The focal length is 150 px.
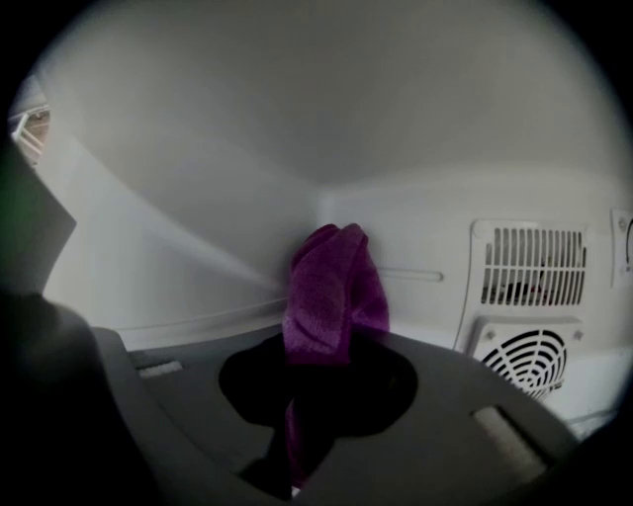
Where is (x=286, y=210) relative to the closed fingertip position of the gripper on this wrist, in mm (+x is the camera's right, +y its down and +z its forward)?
(-20, -85, 9)

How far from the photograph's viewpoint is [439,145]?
0.058m

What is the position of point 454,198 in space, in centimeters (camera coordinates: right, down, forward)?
(8.1, -3.3, 7.1)

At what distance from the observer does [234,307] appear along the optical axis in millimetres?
92

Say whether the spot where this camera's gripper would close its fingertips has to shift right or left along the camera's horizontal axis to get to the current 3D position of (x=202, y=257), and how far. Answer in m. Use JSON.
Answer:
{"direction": "left", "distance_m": 0.064}

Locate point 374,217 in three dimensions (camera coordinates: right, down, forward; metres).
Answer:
(0.039, -0.025, 0.105)

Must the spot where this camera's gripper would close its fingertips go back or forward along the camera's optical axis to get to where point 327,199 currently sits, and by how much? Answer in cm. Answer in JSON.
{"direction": "forward", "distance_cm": 2.5}

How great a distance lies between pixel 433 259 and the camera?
81 millimetres

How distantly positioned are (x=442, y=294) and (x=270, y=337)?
4.28 inches

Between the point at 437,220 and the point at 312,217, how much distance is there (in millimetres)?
97

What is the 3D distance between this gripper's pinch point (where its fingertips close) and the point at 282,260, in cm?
5.3

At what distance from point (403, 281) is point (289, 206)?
10.1cm

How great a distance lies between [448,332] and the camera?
0.240 feet

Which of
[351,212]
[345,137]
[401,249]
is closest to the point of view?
[345,137]

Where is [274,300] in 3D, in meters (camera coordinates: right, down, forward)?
(-0.037, 0.039, 0.113)

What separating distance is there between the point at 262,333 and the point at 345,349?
5.1cm

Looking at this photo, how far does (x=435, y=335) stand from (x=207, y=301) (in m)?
0.151

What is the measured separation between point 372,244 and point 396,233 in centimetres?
1.8

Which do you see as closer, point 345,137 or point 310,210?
point 345,137

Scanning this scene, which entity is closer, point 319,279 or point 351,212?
point 319,279

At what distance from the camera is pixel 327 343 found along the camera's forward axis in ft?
0.241

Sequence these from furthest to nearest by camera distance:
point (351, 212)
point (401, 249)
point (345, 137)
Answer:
point (351, 212) → point (401, 249) → point (345, 137)

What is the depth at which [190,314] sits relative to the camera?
0.235 feet

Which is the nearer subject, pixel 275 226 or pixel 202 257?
pixel 202 257

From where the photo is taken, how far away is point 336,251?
0.101 metres

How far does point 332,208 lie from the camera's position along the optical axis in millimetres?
129

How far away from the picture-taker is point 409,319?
0.295 feet
